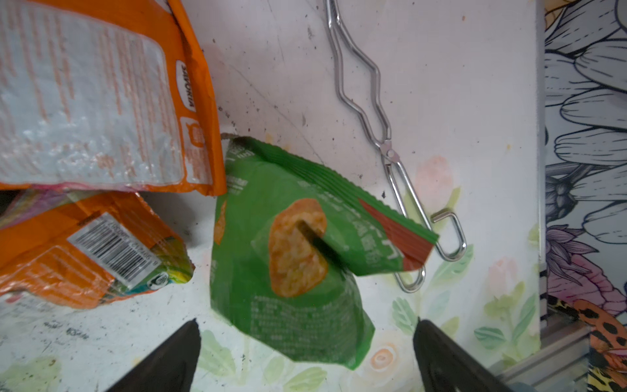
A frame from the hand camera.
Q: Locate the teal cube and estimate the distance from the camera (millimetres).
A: no teal cube visible
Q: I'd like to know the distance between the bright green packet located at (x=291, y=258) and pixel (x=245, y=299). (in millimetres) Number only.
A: 28
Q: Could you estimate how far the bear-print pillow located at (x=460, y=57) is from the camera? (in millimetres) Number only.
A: not in this picture
